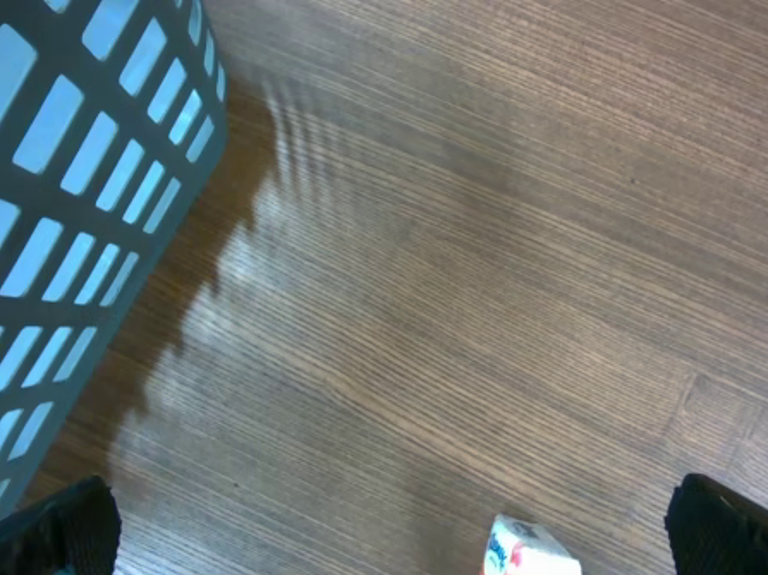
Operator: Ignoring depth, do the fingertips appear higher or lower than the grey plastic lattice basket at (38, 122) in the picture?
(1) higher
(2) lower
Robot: (2) lower
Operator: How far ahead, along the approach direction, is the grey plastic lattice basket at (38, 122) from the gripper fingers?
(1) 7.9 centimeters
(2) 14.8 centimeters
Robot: (1) 7.9 centimeters
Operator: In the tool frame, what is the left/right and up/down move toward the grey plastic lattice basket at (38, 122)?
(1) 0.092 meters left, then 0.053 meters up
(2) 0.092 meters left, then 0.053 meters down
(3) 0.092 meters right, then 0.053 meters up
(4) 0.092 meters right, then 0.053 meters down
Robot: (1) 0.092 meters left, then 0.053 meters up
